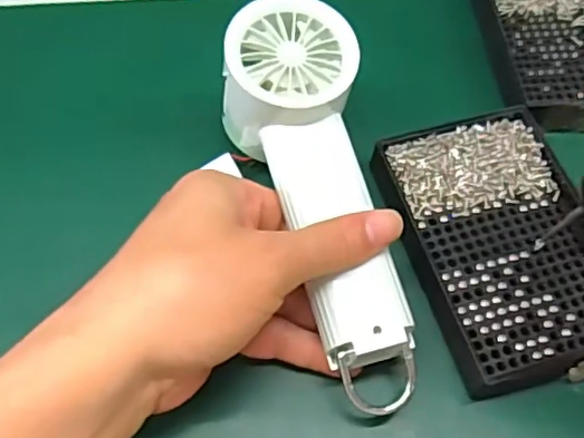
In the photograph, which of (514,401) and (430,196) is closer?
(514,401)

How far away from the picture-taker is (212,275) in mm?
235

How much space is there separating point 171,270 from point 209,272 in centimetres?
1.4

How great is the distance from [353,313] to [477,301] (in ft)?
0.230

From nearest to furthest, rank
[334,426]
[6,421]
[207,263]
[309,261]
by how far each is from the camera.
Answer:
[6,421]
[207,263]
[309,261]
[334,426]

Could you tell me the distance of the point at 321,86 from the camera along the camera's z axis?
306mm

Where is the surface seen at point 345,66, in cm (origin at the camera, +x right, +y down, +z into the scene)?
(2.5, -7.2, 30.8)

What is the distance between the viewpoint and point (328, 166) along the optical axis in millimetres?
307

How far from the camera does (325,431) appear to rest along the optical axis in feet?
0.962

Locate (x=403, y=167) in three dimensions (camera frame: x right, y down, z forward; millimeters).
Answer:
(58, -27, 340)

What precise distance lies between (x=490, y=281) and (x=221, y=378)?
0.447ft

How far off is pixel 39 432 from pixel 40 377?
0.69 inches

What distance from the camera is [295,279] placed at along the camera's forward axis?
25.6cm

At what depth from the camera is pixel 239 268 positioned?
0.240m

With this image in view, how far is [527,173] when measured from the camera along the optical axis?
343mm

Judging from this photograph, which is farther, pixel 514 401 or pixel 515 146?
pixel 515 146

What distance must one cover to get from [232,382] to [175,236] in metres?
0.095

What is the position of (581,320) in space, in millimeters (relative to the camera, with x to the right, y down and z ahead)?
(135, 48, 308)

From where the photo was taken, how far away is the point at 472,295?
31.3 centimetres

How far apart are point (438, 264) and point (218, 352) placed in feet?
0.422

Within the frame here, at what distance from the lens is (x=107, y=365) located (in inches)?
8.63

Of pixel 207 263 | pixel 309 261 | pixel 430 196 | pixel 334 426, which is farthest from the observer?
pixel 430 196

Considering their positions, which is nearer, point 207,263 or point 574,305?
point 207,263
